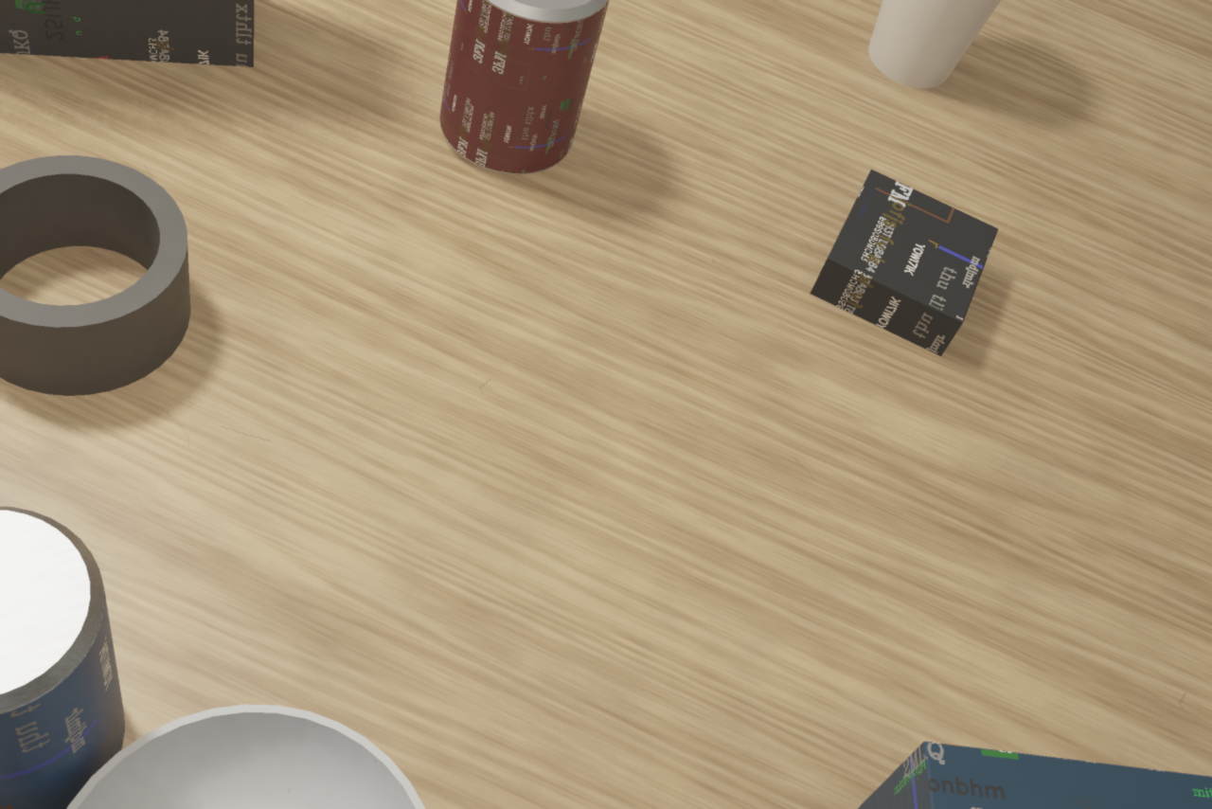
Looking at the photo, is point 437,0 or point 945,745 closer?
point 945,745

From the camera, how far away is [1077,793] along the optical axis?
20.18 inches

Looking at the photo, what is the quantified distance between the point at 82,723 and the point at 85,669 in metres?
0.03

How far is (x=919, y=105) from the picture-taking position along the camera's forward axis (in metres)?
0.85

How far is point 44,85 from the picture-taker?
71.2 centimetres

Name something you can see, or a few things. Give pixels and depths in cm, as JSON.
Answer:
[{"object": "box", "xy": [906, 262], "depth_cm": 72.5}]

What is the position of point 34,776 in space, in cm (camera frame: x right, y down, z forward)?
(-18.9, 12.3, 46.0)

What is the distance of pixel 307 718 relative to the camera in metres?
0.51

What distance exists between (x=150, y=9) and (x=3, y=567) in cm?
37.5

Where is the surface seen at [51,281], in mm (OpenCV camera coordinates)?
(-256, -57, 641)

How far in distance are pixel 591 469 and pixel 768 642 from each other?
113 mm

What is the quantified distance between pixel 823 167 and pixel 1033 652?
0.31 meters

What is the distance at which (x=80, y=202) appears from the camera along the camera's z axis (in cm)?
63.4

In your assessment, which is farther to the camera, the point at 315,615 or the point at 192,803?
the point at 315,615

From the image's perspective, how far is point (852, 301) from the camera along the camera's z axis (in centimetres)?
72.9

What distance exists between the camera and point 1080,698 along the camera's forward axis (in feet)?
2.05

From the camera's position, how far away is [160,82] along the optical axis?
73.0 centimetres

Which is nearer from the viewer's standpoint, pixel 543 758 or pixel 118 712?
pixel 118 712
